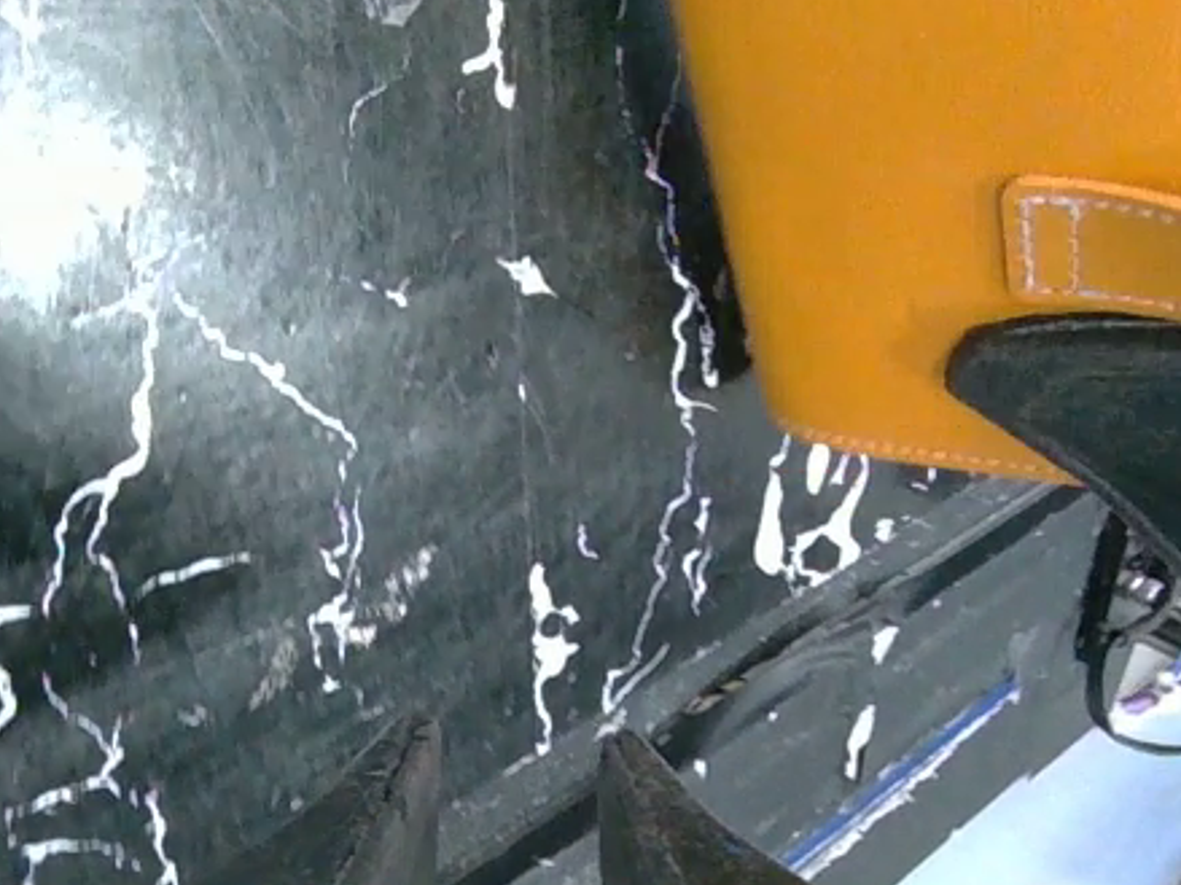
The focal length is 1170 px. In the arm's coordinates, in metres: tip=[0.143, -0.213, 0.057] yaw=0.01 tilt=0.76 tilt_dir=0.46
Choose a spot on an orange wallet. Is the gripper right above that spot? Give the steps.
Orange wallet: pixel (991, 114)
Where the gripper would land: (313, 593)
Gap right in the picture ≈ 0.072 m
Gap up in the picture ≈ 0.069 m
Picture right, in the arm's axes = (cos(yaw), sin(yaw)) = (cos(0.01), sin(0.01)) = (1.000, 0.010)
Picture up, in the arm's axes = (-sin(yaw), cos(yaw)) = (-0.010, 1.000)
Move = gap right · picture right + gap up · picture up = 0.072 · (1.000, 0.010) + 0.069 · (-0.010, 1.000) = (0.071, 0.070) m
Goal = tip + move = (0.143, -0.213) + (0.071, 0.070) = (0.214, -0.143) m
Distance to move = √(0.071² + 0.070²) = 0.100 m
Lined up (within 0.02 m)? 0.100 ≥ 0.02, so no
